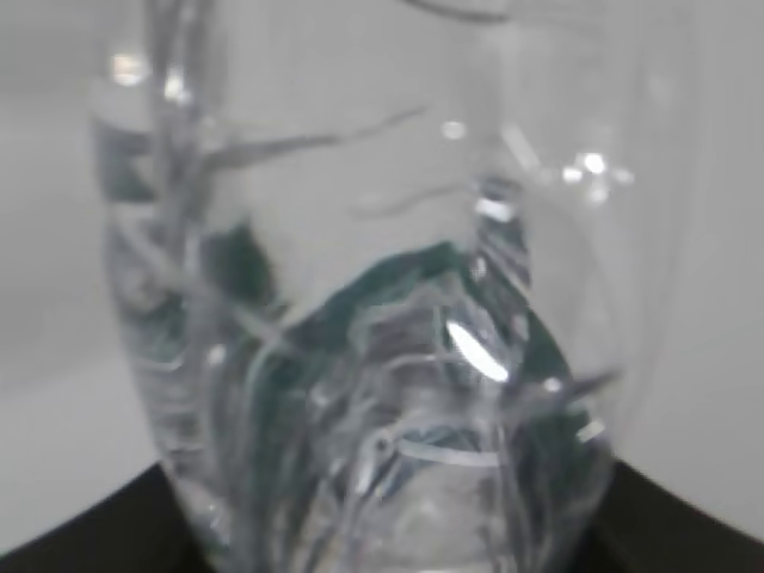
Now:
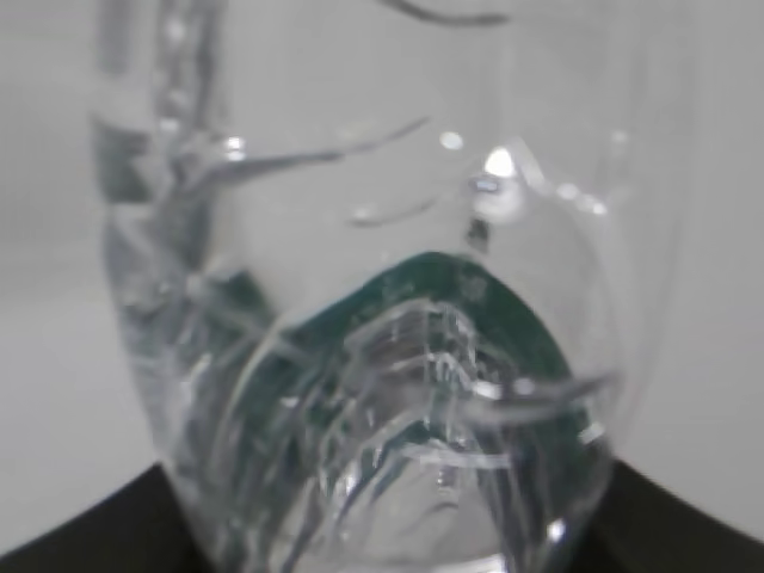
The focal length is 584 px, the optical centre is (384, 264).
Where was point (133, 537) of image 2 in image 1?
on the gripper
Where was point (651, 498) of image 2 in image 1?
on the gripper
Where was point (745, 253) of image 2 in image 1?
out of view
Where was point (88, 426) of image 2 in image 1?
hidden
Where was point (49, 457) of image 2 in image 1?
hidden
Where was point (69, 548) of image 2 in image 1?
on the gripper
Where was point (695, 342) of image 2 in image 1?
out of view
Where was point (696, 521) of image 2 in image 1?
on the gripper
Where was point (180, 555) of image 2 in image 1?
on the gripper
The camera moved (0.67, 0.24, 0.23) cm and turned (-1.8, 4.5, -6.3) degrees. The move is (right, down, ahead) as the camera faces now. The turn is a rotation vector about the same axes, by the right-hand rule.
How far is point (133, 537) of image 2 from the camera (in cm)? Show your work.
Match in image 1: it moves with the camera, so can't triangulate
Depth ≈ 6.5 cm
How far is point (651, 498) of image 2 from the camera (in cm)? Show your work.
Match in image 1: it moves with the camera, so can't triangulate
Depth ≈ 7.3 cm
